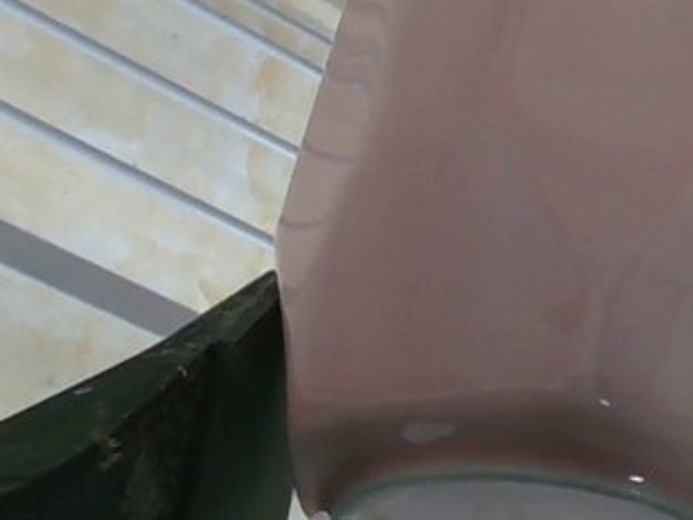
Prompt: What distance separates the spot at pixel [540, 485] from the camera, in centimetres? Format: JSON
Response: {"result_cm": 9.5}

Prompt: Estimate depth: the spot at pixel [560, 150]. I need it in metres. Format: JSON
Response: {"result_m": 0.099}

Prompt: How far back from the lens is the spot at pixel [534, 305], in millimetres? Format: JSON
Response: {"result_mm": 93}

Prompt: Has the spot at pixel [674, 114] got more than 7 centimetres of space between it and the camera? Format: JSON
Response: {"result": true}

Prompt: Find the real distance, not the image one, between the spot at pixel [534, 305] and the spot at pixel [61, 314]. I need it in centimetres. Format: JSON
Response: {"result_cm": 31.2}

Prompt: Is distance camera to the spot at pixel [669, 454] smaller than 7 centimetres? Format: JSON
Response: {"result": false}

